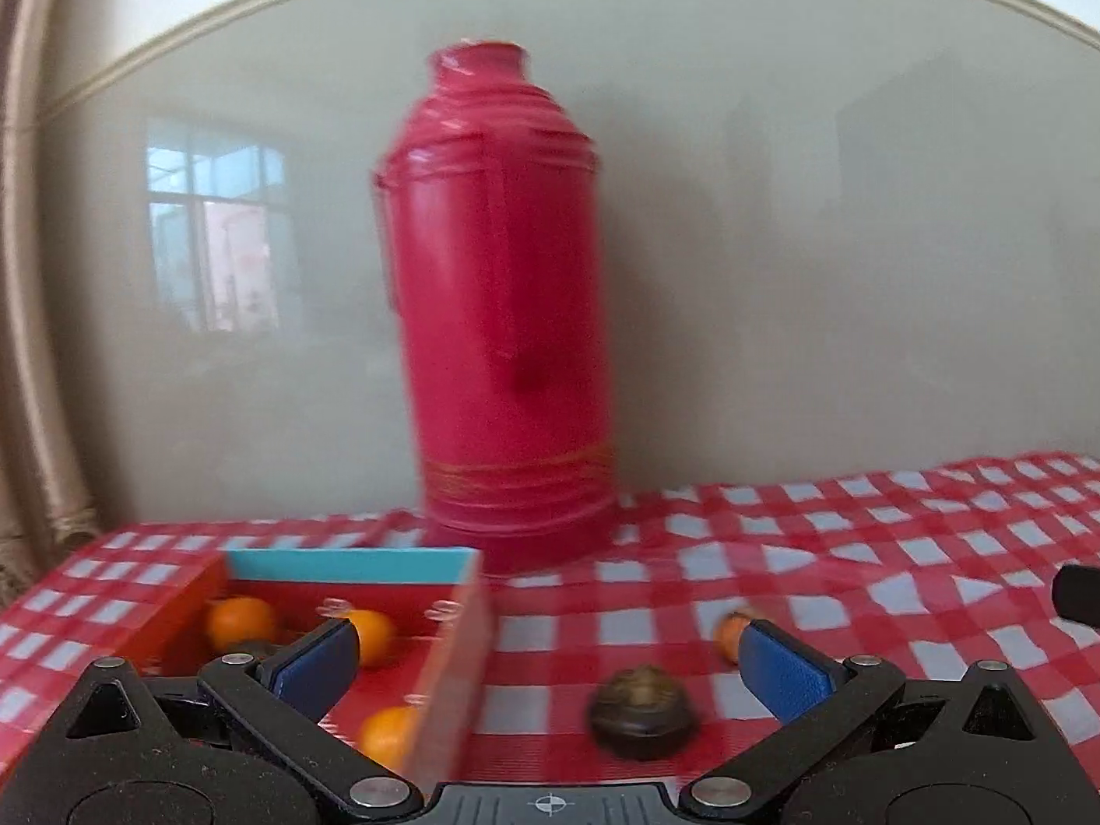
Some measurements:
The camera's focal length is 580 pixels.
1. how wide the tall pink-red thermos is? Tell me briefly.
roughly 13.0 centimeters
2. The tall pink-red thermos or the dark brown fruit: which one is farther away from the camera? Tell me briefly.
The tall pink-red thermos is deeper.
